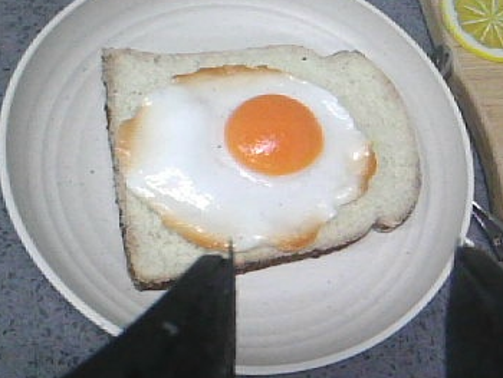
1. Is the egg small enough across to fit a 5 cm opening? Write 1 for yes and 0 for no.
0
2. How far from the camera would you say the bread is, in centimetres?
approximately 27.0 cm
3. Compute the depth of the plate seen at (311, 314) in camera coordinates. Report lengths in centimetres.
approximately 28.8 cm
4. The egg is how far from the camera, in centimetres?
approximately 29.3 cm
